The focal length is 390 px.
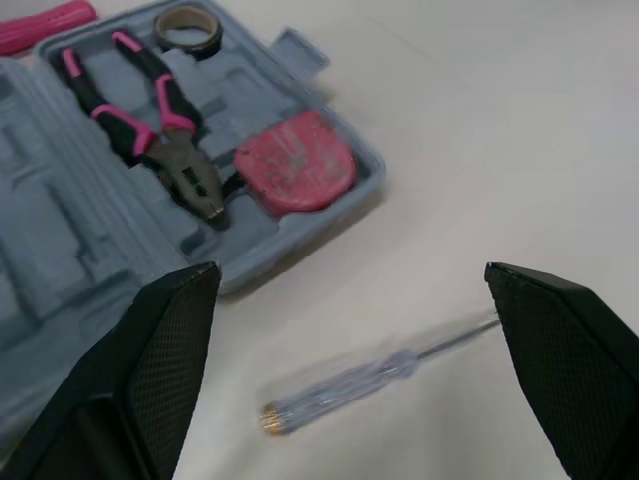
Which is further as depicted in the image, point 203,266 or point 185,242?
point 185,242

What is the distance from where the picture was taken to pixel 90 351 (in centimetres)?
6.4

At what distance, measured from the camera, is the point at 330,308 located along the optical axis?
18.7cm

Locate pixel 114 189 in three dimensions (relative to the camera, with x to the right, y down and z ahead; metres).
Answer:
(-0.103, -0.025, 0.195)

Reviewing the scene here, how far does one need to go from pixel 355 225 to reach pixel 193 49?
0.520 feet

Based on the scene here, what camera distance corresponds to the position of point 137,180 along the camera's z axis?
0.20 metres

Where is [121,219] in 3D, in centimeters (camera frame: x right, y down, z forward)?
(-9.6, -0.9, 18.7)

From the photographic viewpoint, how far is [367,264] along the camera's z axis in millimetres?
198

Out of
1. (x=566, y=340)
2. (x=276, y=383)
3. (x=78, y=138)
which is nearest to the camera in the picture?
(x=566, y=340)

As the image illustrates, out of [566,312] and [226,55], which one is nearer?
[566,312]

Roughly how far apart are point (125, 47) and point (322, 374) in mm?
228

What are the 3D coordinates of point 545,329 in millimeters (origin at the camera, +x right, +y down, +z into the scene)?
(45, 18, 76)

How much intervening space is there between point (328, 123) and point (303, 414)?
0.503 ft

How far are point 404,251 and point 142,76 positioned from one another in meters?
0.19

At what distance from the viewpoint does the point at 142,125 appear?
0.21 metres

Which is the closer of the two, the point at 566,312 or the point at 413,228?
the point at 566,312

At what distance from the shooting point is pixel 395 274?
19.6 centimetres

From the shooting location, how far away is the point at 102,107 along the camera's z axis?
216 millimetres

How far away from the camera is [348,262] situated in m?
0.20

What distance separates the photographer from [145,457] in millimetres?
61

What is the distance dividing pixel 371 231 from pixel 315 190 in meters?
0.04

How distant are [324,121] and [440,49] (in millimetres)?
130

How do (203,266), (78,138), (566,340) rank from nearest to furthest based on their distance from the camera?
1. (566,340)
2. (203,266)
3. (78,138)
